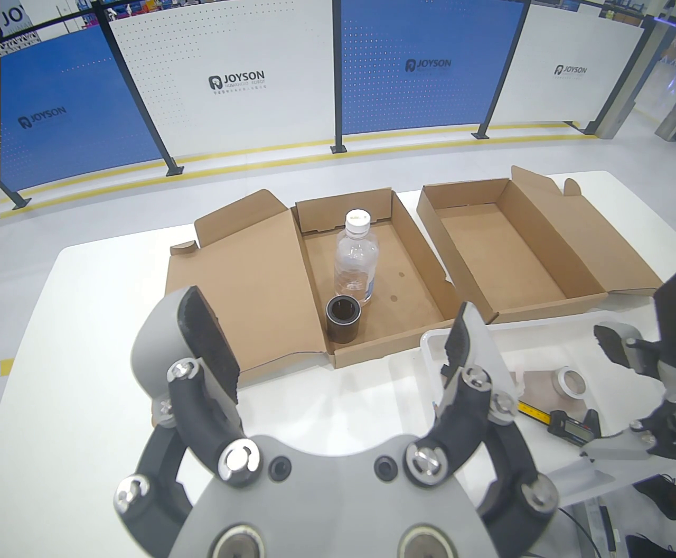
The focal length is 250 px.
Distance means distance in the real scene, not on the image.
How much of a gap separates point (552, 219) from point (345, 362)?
0.496m

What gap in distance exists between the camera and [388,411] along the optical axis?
1.170ft

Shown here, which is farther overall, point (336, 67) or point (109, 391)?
point (336, 67)

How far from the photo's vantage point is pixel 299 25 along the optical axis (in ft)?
5.287

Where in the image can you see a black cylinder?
(341,319)

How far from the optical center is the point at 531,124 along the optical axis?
256.5 cm

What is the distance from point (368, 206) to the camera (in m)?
0.535

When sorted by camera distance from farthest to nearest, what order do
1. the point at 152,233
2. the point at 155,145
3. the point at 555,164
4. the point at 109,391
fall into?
the point at 555,164, the point at 155,145, the point at 152,233, the point at 109,391

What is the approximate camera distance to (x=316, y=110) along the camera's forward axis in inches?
81.89

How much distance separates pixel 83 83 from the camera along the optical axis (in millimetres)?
1575

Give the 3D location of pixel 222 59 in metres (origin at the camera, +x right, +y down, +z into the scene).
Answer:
(-0.784, -1.633, 1.682)

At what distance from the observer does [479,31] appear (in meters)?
1.773

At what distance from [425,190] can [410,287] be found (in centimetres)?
22.9

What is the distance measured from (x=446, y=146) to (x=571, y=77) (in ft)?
4.523

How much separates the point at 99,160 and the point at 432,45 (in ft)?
9.453

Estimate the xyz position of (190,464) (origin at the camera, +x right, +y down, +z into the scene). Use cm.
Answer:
(-19.0, 23.1, 32.2)

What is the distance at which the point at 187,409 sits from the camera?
0.073 metres

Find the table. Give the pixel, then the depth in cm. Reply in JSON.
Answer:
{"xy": [79, 344], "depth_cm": 41.6}

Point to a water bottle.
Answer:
(356, 263)

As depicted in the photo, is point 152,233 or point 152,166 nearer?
point 152,233
